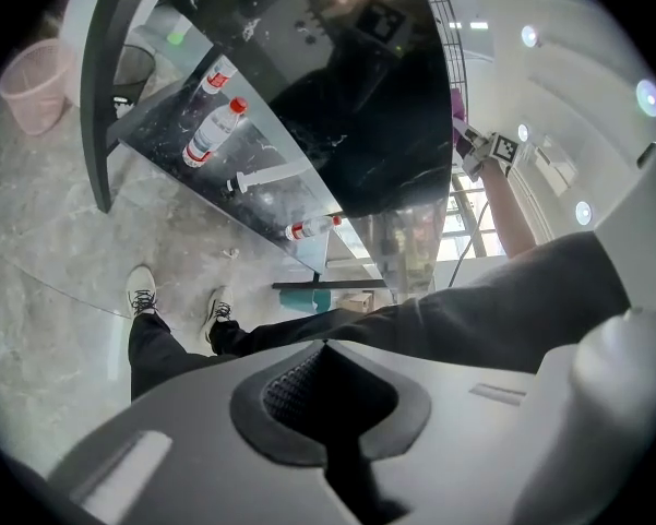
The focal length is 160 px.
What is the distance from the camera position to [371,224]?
0.812 feet

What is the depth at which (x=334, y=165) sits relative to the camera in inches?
6.30

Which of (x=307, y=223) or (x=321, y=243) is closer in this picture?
(x=307, y=223)

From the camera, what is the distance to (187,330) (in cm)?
52.6

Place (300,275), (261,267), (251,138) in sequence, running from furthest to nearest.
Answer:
(300,275) > (261,267) > (251,138)

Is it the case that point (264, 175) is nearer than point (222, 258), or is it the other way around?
point (264, 175)

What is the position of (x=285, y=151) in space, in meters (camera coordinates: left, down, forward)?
(0.180, -0.477, 0.611)

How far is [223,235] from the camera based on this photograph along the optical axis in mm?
724

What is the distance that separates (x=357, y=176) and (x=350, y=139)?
4.5cm

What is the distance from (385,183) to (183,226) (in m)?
0.783

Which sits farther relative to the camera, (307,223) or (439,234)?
(307,223)

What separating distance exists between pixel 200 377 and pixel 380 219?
0.834 feet

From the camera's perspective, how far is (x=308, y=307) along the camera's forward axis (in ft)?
3.048

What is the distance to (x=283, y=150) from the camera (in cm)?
60.4

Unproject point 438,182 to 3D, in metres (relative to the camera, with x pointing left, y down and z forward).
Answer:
(-0.127, -0.091, 0.158)

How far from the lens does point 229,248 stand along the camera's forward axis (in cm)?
75.3

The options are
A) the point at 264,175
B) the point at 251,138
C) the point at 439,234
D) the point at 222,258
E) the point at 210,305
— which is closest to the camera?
the point at 439,234

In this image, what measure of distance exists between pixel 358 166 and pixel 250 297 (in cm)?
86.4

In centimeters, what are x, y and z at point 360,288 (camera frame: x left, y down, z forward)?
(-14.0, 11.3, 69.5)

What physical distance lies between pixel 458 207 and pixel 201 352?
4.889 metres

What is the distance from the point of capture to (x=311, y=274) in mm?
1360

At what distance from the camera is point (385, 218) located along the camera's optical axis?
9.12 inches

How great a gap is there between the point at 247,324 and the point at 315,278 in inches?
17.53
